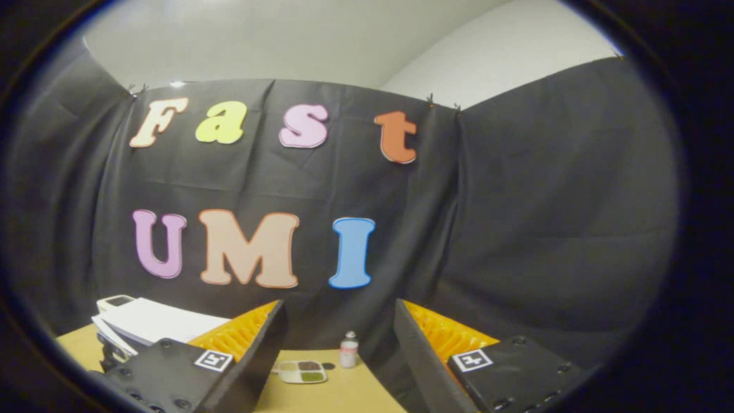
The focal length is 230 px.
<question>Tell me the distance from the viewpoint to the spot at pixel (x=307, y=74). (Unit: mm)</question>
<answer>1963</answer>
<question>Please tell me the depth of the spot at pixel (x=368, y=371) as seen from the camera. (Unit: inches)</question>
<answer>23.6</answer>
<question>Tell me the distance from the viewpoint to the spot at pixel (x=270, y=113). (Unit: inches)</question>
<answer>30.9</answer>
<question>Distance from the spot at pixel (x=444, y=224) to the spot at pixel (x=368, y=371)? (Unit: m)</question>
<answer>0.731</answer>
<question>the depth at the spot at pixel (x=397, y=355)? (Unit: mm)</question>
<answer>824</answer>
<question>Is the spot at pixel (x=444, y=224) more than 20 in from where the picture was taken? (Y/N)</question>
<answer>Y</answer>
